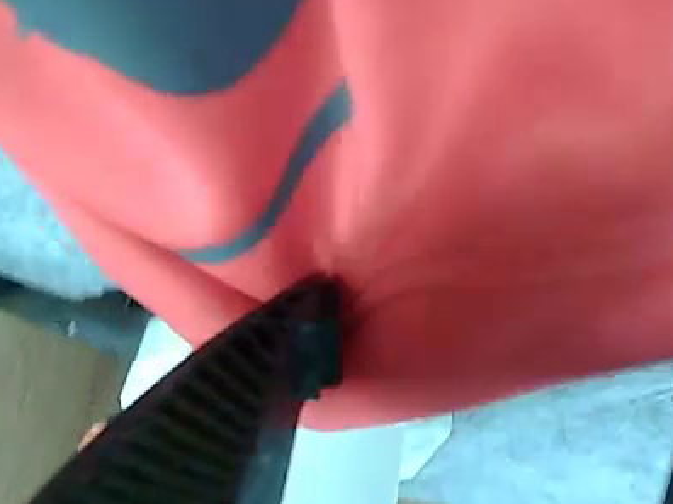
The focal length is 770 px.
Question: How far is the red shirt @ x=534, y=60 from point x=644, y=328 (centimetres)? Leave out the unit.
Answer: 5.0

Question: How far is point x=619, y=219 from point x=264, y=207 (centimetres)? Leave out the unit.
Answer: 6.2

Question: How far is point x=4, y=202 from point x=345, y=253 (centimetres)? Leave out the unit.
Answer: 10.1

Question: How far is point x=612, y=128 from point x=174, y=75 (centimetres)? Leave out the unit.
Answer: 6.9

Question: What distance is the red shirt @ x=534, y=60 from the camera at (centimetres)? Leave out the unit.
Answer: 10.4

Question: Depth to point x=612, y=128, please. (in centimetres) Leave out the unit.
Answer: 10.8

